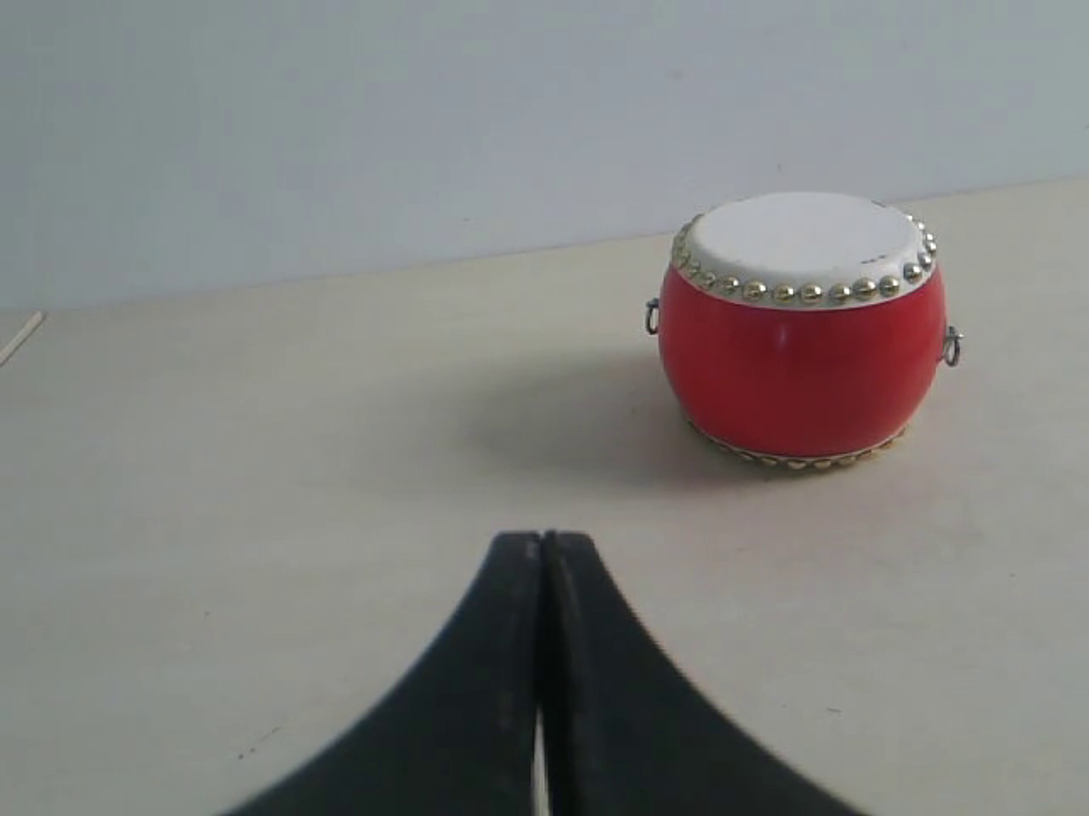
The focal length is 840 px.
(1) Wider than 0.077m? I mean the drum near (795,318). Yes or no?
Solution: Yes.
